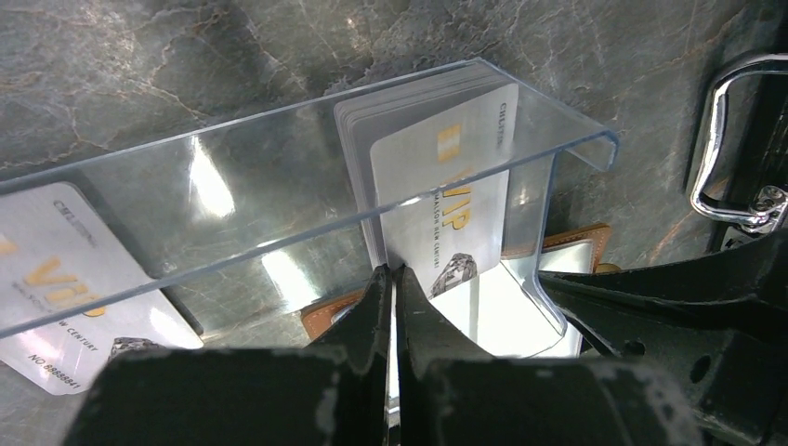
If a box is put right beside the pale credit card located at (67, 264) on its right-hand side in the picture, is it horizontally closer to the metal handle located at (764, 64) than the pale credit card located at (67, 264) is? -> yes
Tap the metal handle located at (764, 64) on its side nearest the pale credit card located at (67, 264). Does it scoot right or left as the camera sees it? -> right
